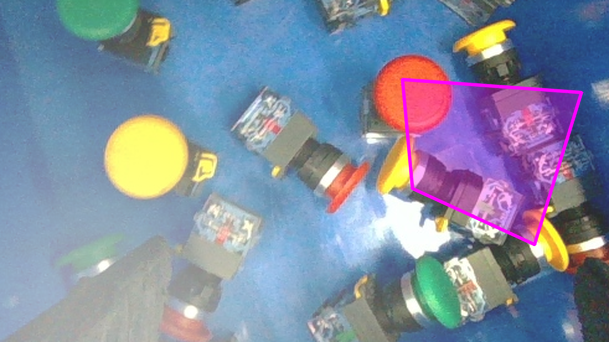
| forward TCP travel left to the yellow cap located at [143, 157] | 12.1 cm |
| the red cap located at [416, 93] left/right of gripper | right |
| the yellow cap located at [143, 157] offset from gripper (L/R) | left: 9.4 cm |
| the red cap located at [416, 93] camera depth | 23.7 cm |
